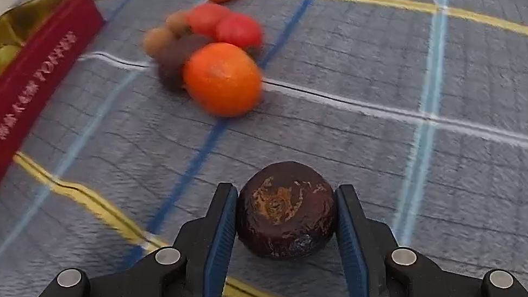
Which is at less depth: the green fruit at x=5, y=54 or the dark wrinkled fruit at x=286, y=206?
The dark wrinkled fruit

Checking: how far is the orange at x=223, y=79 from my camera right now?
~16.0 centimetres

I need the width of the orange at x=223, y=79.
~4.1 centimetres

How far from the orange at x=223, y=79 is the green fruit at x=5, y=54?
~27.9 centimetres

